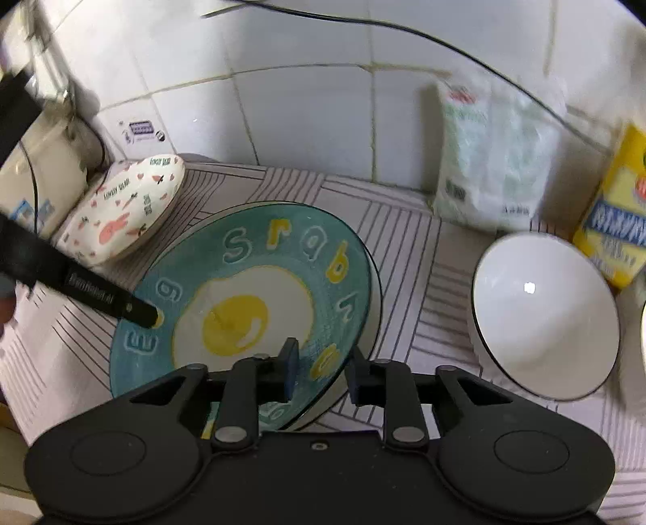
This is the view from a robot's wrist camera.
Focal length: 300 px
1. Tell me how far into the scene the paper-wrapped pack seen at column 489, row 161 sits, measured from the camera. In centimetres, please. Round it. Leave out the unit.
19
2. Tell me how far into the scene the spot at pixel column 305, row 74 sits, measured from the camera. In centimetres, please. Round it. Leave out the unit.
24
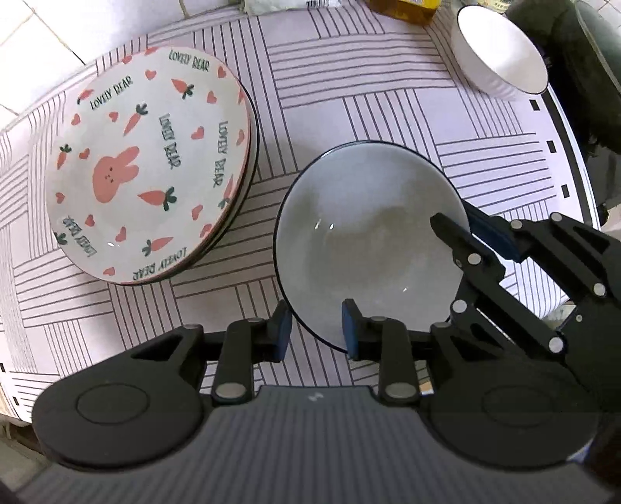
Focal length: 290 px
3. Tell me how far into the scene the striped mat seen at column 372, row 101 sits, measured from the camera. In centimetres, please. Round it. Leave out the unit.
24
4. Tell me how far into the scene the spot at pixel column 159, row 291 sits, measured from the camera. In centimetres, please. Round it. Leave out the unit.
22
